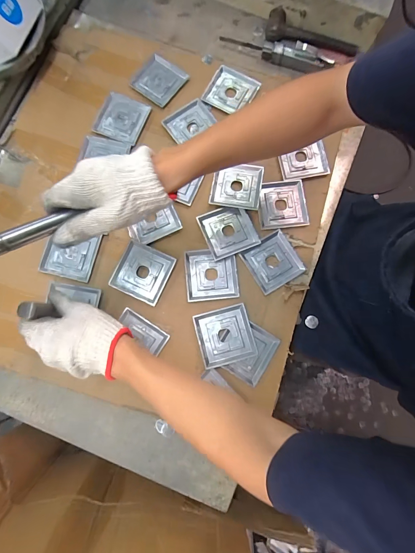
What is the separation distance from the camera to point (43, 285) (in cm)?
48.4

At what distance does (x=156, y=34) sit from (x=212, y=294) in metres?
0.569

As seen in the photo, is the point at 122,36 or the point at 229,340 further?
the point at 122,36

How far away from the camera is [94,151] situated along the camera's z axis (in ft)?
1.737

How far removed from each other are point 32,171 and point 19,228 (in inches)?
13.15

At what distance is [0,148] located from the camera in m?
0.534

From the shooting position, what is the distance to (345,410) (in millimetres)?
1107

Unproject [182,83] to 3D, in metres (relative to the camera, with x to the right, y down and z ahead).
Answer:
(-0.049, -0.383, 0.549)

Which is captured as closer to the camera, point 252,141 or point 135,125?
point 252,141

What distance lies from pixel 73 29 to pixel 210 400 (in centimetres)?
75.2

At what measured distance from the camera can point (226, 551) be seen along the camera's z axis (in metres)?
0.476

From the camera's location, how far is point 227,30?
56.1cm

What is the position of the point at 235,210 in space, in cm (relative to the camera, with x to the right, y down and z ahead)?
(5.2, -11.9, 50.0)

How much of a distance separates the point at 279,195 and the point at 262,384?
13.32 inches

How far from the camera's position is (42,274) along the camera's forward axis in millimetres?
484

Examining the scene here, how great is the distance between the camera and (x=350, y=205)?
1.726ft

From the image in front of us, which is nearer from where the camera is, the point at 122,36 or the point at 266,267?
the point at 266,267

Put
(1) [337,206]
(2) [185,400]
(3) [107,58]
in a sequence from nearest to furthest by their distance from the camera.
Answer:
(2) [185,400]
(1) [337,206]
(3) [107,58]

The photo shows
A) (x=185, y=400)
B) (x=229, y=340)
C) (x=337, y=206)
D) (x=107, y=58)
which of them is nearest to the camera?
(x=185, y=400)

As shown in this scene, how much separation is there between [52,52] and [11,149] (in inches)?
8.71

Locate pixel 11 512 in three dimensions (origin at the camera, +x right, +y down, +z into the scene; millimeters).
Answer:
(-340, 412, 490)

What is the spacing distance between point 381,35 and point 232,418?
715 millimetres

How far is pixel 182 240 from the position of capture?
494mm
